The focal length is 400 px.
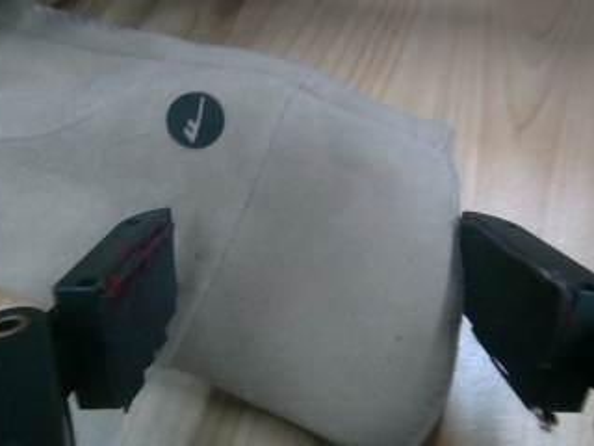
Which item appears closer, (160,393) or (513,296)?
(513,296)

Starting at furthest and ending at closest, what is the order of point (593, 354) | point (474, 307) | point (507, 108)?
point (507, 108) > point (474, 307) > point (593, 354)

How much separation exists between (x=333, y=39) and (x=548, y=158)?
8.8 centimetres

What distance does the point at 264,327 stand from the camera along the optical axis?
95 millimetres

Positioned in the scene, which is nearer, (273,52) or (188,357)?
(188,357)

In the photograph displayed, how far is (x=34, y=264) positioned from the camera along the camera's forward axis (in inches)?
4.24

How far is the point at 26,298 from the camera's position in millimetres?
101

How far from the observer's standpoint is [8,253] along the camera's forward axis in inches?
4.33

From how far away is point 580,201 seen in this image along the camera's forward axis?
0.127 meters

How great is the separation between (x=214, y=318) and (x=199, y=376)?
0.013m

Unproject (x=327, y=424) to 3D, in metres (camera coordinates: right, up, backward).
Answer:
(0.007, -0.044, -0.088)

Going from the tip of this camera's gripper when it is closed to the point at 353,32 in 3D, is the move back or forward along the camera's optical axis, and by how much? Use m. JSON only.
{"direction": "forward", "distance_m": 0.047}

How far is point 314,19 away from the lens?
0.538 feet

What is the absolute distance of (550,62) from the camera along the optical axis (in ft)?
0.498

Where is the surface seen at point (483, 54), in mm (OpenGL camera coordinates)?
(70, 63, -154)

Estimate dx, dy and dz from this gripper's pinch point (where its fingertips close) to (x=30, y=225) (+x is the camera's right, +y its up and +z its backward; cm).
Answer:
(-8.3, 0.7, -0.2)

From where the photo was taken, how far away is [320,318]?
9.4 cm

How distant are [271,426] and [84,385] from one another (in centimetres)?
4.7

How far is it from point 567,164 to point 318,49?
0.095 m

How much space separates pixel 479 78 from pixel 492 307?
0.318 ft

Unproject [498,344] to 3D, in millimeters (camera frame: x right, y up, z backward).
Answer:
(42, -25, -85)

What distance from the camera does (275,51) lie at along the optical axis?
157mm

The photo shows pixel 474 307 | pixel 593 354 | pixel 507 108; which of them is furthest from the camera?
pixel 507 108

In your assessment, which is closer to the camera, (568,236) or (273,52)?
(568,236)

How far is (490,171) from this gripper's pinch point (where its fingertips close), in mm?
66

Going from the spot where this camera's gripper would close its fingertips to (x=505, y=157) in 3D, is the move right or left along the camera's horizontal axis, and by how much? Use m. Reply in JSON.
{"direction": "right", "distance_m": 0.064}

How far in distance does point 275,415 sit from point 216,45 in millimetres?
135
